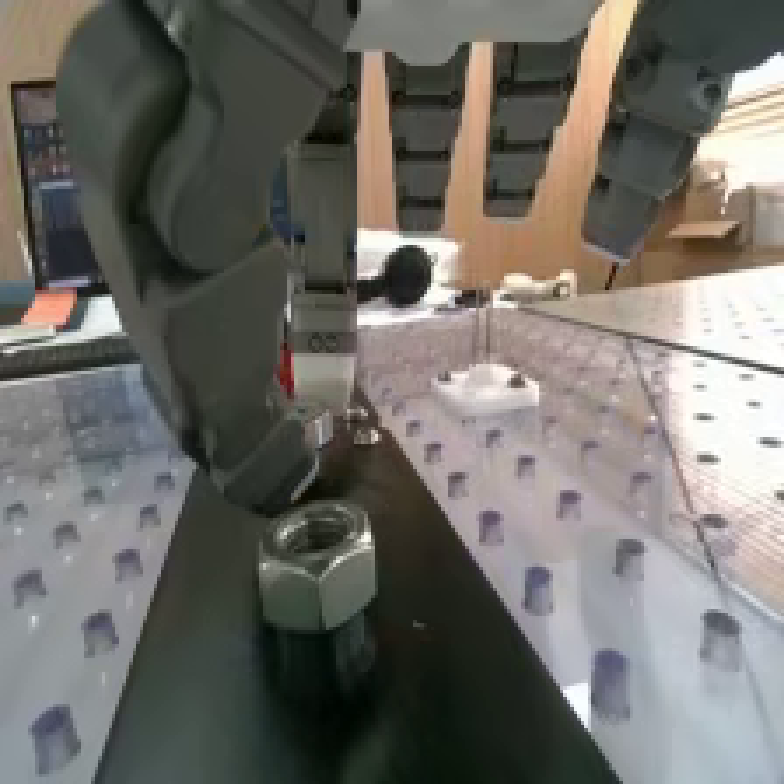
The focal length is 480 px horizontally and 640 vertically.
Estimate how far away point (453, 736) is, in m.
0.068
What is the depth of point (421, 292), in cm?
103.9
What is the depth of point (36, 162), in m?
0.933
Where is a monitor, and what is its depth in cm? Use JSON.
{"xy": [61, 253], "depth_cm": 94.4}
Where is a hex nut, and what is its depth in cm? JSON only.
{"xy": [316, 561], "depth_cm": 7.4}
